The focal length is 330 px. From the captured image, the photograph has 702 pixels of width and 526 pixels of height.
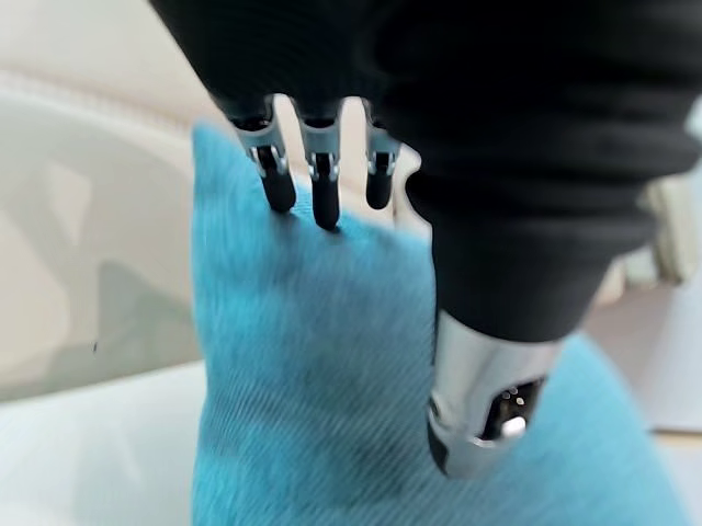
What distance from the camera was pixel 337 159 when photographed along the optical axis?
137 mm

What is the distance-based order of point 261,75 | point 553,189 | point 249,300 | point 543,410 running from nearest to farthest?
point 553,189 → point 261,75 → point 543,410 → point 249,300

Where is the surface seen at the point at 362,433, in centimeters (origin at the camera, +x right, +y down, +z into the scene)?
(0.0, 4.6, 9.4)

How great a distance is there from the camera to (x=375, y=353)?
0.106m

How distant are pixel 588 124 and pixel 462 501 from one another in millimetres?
86

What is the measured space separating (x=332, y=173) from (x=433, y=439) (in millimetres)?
105

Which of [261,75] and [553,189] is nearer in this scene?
[553,189]

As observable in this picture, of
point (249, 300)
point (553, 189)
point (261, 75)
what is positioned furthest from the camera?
point (249, 300)

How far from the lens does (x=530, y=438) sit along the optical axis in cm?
9.0

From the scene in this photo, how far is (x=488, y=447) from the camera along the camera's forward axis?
0.231 feet

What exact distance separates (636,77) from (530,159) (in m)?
0.014

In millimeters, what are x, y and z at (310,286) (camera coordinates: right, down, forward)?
(-19, 5, 123)

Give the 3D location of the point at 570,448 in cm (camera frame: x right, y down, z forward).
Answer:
(5.8, 4.9, 9.2)

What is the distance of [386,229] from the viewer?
0.486ft

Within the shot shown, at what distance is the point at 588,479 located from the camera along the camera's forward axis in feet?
0.292

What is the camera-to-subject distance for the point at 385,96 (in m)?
0.055

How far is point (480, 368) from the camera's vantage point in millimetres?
59

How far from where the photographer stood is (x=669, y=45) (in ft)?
0.121

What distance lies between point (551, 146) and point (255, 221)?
0.122 m

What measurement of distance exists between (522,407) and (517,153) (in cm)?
4.6

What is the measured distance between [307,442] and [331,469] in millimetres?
11

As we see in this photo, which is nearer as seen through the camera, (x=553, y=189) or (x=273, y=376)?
(x=553, y=189)
